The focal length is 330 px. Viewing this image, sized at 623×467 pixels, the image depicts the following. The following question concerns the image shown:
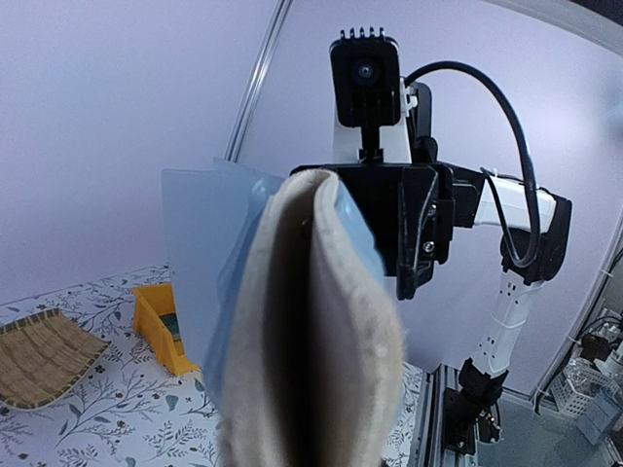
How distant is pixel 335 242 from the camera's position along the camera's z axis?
0.07m

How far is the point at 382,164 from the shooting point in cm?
17.8

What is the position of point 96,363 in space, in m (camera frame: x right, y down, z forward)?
(-0.331, 0.210, 0.416)

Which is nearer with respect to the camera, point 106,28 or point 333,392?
point 333,392

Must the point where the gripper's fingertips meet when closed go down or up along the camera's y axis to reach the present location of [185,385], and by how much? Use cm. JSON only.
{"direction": "down", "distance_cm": 19.5}

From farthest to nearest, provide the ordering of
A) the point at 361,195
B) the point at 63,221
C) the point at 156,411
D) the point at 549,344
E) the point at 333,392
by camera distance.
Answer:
the point at 549,344 > the point at 63,221 > the point at 156,411 > the point at 361,195 > the point at 333,392

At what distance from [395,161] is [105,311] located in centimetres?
59.6

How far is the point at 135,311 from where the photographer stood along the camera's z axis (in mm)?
515

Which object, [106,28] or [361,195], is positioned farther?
[106,28]

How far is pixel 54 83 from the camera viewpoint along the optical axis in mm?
391

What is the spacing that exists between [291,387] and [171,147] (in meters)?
0.74

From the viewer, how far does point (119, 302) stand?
59.0cm

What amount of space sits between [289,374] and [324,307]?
17mm

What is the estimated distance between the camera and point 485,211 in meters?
0.31

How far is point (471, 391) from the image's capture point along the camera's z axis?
1.657ft

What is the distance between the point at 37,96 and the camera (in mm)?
374

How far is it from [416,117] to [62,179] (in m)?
0.57

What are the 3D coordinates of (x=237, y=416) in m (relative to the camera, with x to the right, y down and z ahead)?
(-0.013, 0.035, 0.053)

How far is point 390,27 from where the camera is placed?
0.72 meters

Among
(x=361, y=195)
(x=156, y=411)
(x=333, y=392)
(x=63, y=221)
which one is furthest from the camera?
(x=63, y=221)

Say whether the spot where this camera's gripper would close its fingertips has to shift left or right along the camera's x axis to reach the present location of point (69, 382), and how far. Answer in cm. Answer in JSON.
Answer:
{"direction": "left", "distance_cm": 31.6}

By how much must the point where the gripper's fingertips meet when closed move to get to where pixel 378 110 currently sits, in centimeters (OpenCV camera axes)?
(3.7, -11.5, 7.4)

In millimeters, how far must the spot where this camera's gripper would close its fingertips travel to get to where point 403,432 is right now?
530

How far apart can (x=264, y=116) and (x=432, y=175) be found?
788 mm

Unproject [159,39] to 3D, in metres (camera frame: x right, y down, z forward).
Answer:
(-0.298, -0.378, 0.542)

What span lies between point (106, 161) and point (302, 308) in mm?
640
